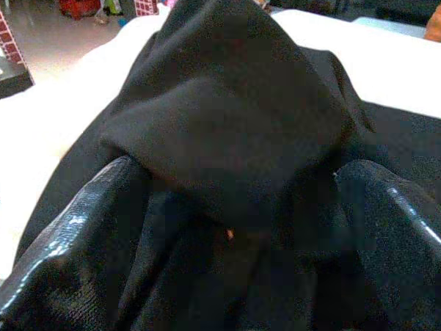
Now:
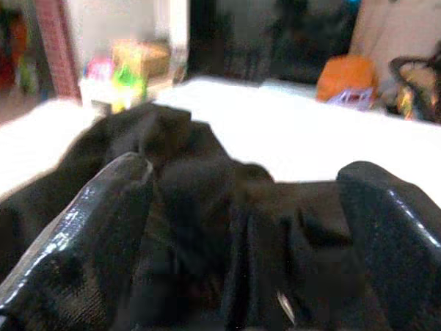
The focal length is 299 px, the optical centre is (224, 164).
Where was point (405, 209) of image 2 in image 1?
on the gripper
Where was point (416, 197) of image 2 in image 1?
on the gripper
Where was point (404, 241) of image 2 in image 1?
on the gripper
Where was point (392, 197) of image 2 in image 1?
on the gripper
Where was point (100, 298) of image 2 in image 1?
on the gripper
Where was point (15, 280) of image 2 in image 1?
on the gripper
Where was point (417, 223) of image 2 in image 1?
on the gripper
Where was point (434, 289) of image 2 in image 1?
on the gripper
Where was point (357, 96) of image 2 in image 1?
out of view
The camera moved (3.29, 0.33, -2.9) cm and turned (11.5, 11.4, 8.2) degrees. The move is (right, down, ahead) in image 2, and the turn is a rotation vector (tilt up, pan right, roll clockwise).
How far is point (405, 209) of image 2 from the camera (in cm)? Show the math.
In image 1: it moves with the camera, so can't triangulate
Depth by eye ≈ 6.9 cm
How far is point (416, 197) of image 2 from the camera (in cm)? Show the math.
In image 1: it moves with the camera, so can't triangulate
Depth by eye ≈ 7.2 cm
